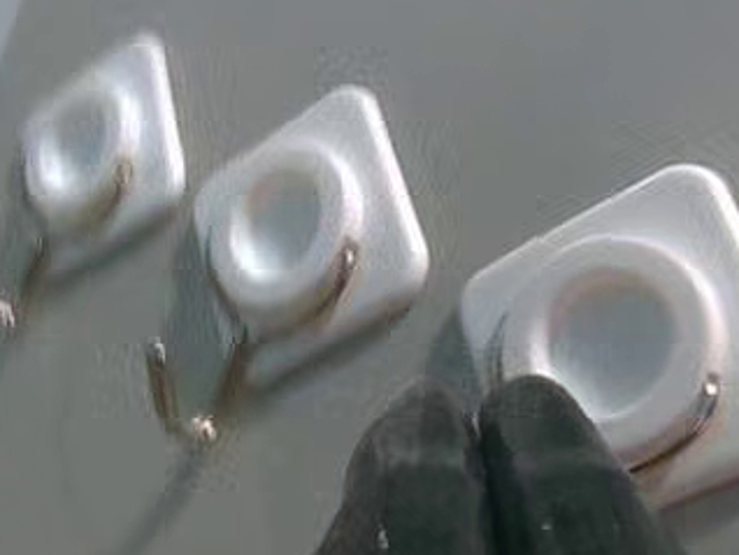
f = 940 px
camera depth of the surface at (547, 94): 14.4 cm
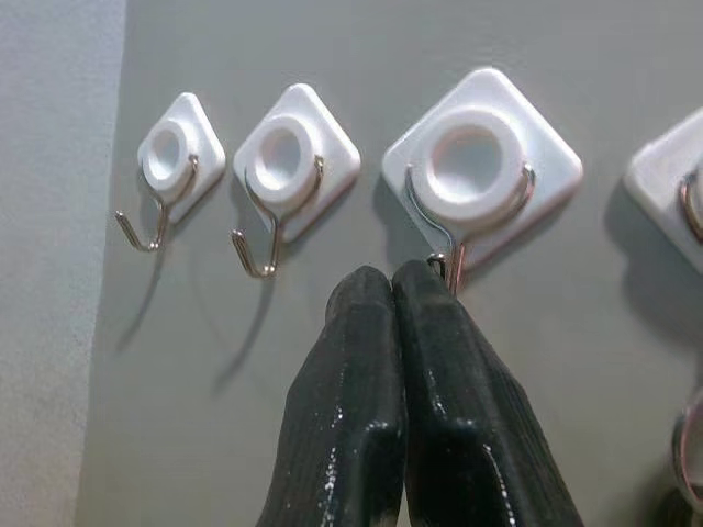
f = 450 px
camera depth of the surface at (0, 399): 22.9 cm
